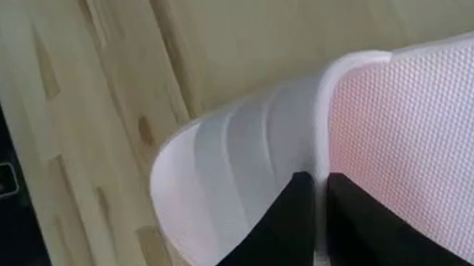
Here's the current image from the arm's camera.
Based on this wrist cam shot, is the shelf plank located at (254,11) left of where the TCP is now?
Yes.

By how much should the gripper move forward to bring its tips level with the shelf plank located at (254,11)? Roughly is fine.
12 inches or so.

